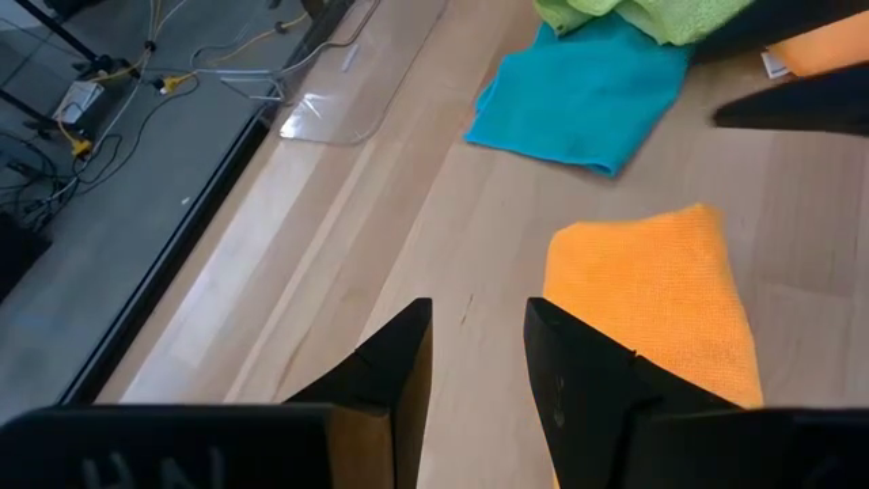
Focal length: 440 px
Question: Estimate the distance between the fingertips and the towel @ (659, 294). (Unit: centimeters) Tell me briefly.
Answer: Straight-line range from the fingertips to the towel @ (659, 294): 18.4 cm.

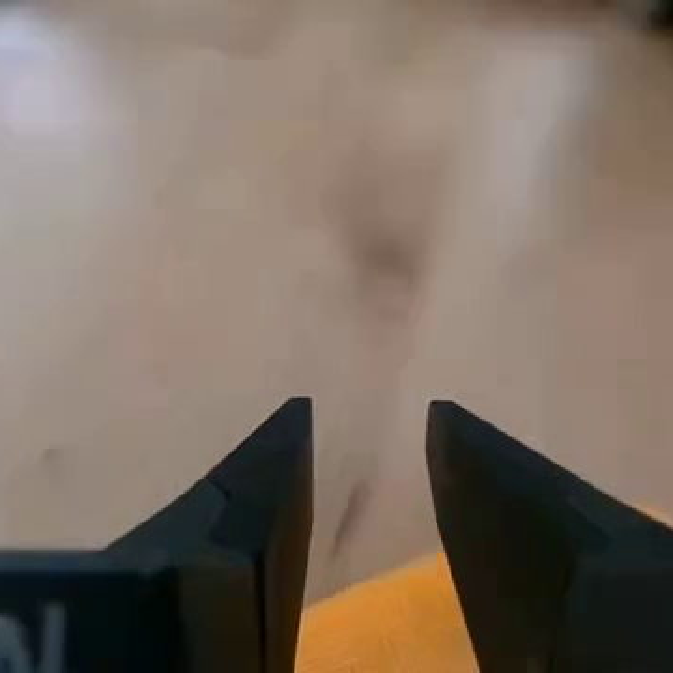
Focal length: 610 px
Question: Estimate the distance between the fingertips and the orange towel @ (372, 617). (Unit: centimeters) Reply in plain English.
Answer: Straight-line range from the fingertips to the orange towel @ (372, 617): 6.3 cm.

